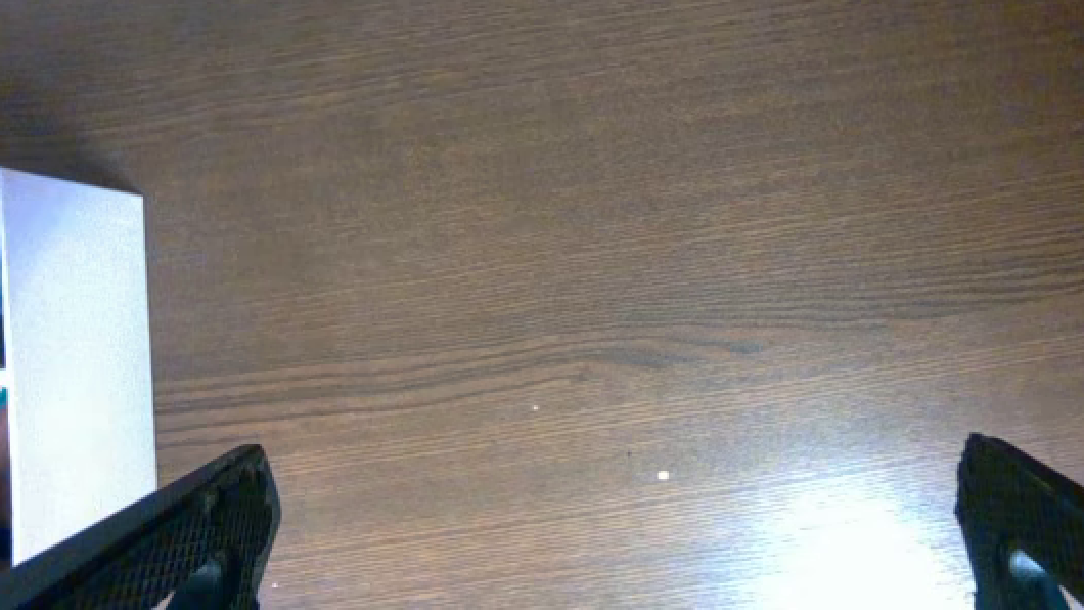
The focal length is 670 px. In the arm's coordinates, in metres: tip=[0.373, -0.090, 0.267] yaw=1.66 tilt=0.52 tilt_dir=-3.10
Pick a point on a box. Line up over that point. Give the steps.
Box: pixel (74, 295)
Where the gripper would land: (580, 347)
Offset right in the image ≈ -0.239 m
Offset up in the image ≈ 0.025 m
Image right, in the arm's axes = (cos(yaw), sin(yaw)) = (cos(1.66), sin(1.66)) = (-0.089, 0.996)
Image up, in the arm's axes = (-sin(yaw), cos(yaw)) = (-0.996, -0.089)
Move = offset right * image right + offset up * image up = -0.239 * (-0.089, 0.996) + 0.025 * (-0.996, -0.089) = (-0.004, -0.240) m
New position = tip + move = (0.373, -0.090) + (-0.004, -0.240) = (0.369, -0.330) m
Distance to move = sqrt((-0.004)^2 + (-0.240)^2) = 0.240 m
Lined up already (within 0.02 m)? 0.240 >= 0.02, so no
